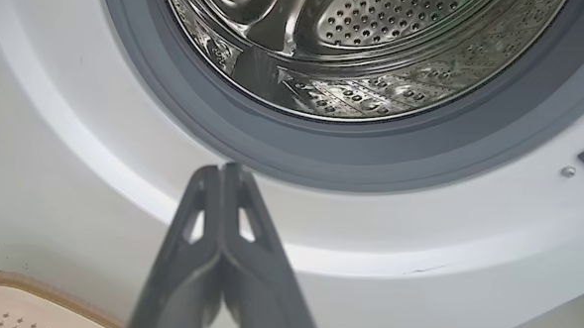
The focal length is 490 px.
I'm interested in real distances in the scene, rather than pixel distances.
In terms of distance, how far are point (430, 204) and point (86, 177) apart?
0.28 m

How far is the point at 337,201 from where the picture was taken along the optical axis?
41.7cm

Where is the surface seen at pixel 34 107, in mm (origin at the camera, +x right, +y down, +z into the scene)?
(-196, -43, 353)

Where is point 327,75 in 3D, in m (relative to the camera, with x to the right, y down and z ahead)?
(0.052, -0.133, 0.754)

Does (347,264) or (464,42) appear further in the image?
(464,42)

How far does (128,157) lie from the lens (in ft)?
1.32

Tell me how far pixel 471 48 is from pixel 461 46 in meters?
0.02

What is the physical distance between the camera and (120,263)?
46.1cm

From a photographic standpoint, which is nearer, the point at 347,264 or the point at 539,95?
the point at 539,95

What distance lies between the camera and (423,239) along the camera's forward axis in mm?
429

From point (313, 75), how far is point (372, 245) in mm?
376

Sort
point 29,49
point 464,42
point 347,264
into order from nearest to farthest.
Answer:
1. point 29,49
2. point 347,264
3. point 464,42

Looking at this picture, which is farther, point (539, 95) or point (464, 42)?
point (464, 42)

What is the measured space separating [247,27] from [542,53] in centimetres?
45.7

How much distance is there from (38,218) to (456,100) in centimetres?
38.4

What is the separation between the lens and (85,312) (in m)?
0.41

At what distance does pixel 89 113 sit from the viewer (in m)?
0.38

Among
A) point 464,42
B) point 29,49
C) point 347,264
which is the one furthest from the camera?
point 464,42

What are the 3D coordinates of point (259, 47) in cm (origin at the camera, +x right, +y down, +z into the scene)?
(-5.1, -17.5, 73.4)

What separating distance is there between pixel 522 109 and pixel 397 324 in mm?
231

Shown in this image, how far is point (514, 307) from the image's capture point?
0.45 m

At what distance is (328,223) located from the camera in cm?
43.0

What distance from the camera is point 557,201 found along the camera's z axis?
391mm
